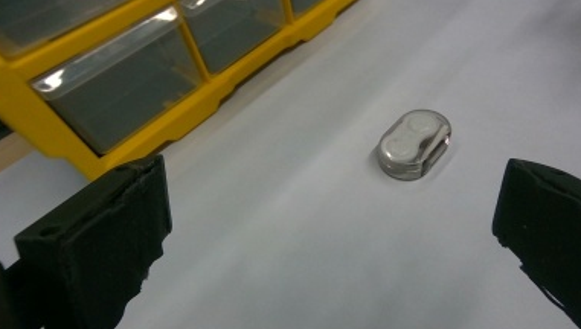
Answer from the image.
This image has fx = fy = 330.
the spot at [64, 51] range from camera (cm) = 22.2
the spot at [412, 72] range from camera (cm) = 32.3
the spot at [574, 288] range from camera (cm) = 6.8
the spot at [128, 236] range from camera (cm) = 7.3
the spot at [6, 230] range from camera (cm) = 28.5
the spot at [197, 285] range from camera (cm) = 22.4
